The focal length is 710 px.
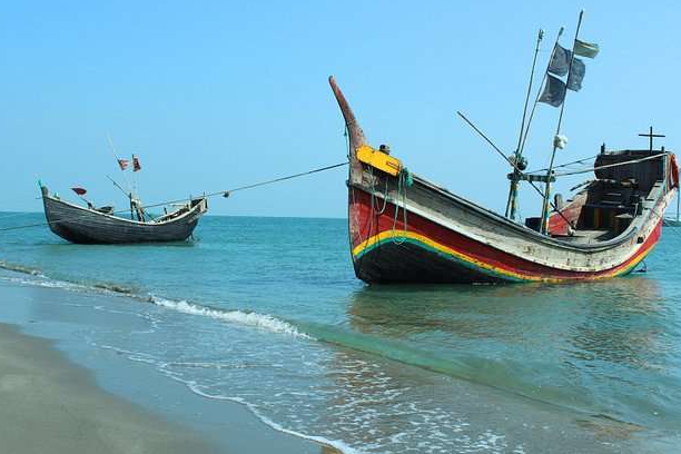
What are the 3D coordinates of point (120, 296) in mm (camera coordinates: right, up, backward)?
(-4313, -1365, -13953)

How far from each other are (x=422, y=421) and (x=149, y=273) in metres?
15.7

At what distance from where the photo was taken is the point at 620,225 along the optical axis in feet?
65.4

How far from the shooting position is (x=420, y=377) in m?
7.10

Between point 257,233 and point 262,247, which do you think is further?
point 257,233

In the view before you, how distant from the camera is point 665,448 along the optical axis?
5070 mm

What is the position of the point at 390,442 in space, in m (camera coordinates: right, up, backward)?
(0.34, -1.47, -4.84)

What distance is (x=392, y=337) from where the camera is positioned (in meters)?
9.60

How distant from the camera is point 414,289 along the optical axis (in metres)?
14.7

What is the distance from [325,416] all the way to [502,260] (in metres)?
10.1

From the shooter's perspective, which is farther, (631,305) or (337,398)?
(631,305)

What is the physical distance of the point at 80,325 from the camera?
9457 millimetres

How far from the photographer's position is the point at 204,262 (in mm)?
25329

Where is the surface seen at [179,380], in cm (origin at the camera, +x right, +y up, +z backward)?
(-143, -136, -633)

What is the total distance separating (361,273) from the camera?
14.9m

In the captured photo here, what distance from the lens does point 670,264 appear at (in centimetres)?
3104

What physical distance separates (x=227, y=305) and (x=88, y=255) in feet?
50.1

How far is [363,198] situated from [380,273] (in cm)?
204

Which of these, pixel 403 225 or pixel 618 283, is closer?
pixel 403 225

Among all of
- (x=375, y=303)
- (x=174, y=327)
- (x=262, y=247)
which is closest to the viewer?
(x=174, y=327)

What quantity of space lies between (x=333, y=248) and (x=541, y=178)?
2468 cm

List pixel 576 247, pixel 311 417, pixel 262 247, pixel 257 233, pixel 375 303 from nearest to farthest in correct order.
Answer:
pixel 311 417, pixel 375 303, pixel 576 247, pixel 262 247, pixel 257 233

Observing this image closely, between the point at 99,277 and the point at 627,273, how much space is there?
1417cm
